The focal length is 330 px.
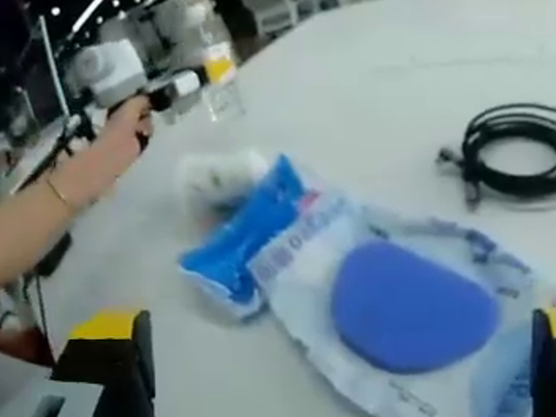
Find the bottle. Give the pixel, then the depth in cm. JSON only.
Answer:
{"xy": [217, 56], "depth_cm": 41.2}

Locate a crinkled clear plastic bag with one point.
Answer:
(453,349)

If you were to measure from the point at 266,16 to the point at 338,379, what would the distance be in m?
3.10

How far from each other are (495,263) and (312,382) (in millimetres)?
131

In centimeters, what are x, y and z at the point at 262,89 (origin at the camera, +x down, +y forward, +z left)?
(-22.5, 61.7, 3.5)

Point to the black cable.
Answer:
[526,148]

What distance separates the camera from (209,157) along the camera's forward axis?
1.040 feet

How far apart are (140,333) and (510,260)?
192 millimetres

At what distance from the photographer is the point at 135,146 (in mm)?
370

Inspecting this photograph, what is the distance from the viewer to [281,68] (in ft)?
2.23

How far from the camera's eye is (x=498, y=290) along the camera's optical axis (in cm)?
15.6

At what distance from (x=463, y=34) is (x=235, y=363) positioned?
565mm

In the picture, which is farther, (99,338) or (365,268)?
(365,268)

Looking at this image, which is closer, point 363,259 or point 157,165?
point 363,259

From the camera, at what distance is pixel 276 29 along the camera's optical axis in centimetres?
273.7

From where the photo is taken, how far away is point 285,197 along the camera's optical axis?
292 mm

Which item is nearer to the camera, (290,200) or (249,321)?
(249,321)

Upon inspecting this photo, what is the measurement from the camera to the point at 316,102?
46.4 centimetres

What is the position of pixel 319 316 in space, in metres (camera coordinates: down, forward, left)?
(0.070, 0.209, -0.024)

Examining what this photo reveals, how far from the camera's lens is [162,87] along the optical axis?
0.36 meters
